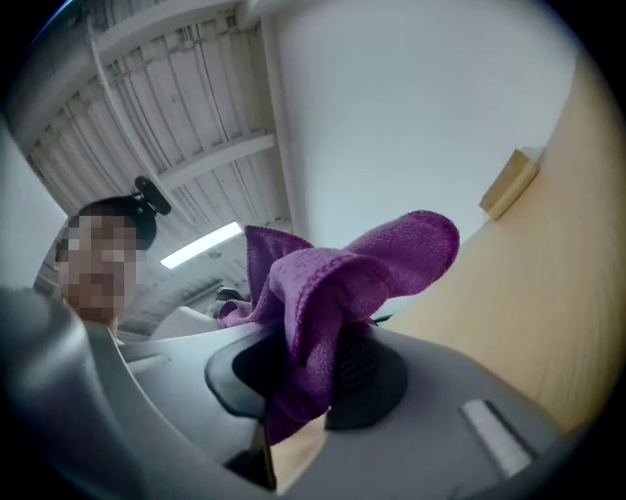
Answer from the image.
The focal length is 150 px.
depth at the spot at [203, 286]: 3.04 m.
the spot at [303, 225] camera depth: 2.49 m.
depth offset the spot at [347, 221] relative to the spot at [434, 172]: 0.86 m.
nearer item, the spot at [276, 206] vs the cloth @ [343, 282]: The cloth @ [343, 282].
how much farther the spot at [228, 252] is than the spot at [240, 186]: 0.60 m.
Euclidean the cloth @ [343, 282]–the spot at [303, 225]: 2.44 m.
